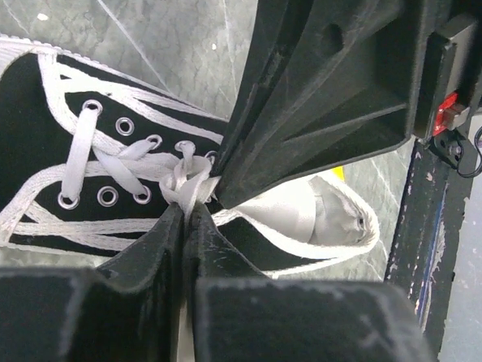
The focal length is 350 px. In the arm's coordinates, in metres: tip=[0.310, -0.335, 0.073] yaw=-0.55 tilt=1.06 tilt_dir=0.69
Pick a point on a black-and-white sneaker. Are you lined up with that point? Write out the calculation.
Black-and-white sneaker: at (34, 154)
Going straight down, the gripper lands at: (136, 206)
Error right in the image: about -0.059 m
Error up in the image: about 0.021 m
Image right, in the arm's axes = (cos(yaw), sin(yaw)) = (cos(-0.55), sin(-0.55)) = (0.853, -0.523)
Image up, in the arm's axes = (-sin(yaw), cos(yaw)) = (0.523, 0.853)
Move = error right * image right + error up * image up = -0.059 * (0.853, -0.523) + 0.021 * (0.523, 0.853) = (-0.039, 0.049) m
Goal = tip + move = (0.310, -0.335) + (-0.039, 0.049) = (0.271, -0.286) m
Length of the move = sqrt((-0.039)^2 + 0.049^2) = 0.063 m
Lined up (within 0.02 m)? 0.063 >= 0.02, so no
